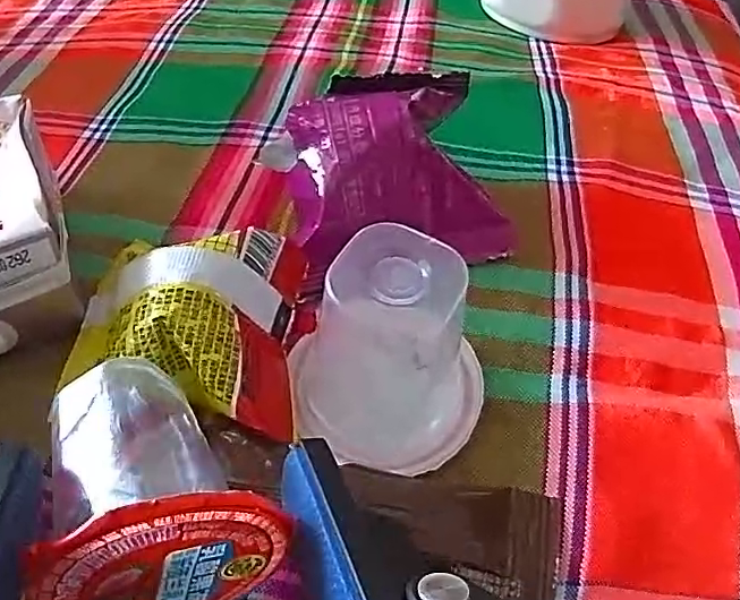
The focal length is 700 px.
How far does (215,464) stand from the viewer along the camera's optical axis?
10.5 centimetres

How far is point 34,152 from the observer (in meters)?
0.162

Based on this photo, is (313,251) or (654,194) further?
(654,194)

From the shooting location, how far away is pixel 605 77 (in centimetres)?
26.2

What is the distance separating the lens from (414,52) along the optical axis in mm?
268

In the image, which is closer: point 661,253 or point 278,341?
point 278,341

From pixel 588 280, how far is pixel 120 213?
13.7cm

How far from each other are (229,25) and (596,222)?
17.8cm

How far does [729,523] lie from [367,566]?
0.101m

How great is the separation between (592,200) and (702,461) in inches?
3.49

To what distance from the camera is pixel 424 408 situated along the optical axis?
6.03 inches

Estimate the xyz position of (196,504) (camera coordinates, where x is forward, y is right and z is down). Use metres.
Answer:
(0.092, -0.023, 0.028)

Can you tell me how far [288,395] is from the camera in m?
0.148

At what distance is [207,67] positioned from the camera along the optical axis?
25.9 cm

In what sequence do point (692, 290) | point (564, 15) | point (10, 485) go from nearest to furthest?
point (10, 485) → point (692, 290) → point (564, 15)

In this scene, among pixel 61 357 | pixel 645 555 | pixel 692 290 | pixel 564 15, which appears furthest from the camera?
pixel 564 15

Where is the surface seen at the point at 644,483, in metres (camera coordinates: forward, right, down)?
(0.146, 0.064, 0.040)

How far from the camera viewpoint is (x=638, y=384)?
0.164 metres

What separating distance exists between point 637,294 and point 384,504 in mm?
95

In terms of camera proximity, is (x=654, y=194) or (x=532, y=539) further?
(x=654, y=194)

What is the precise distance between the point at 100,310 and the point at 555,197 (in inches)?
5.36

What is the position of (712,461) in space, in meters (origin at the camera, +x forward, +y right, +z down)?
(0.150, 0.085, 0.037)

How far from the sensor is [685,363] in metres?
0.168
